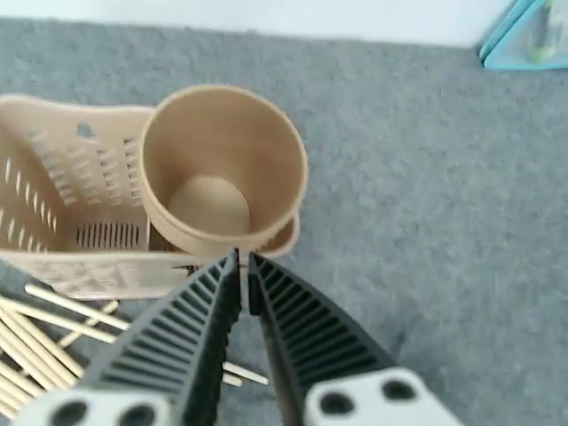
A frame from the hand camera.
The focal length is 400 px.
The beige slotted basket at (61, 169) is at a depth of 25.2 cm.
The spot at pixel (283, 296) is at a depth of 11.1 cm.
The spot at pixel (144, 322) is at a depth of 9.8 cm.
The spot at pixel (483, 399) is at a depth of 34.5 cm.
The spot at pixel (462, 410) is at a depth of 33.8 cm.
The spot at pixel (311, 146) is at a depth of 38.7 cm.
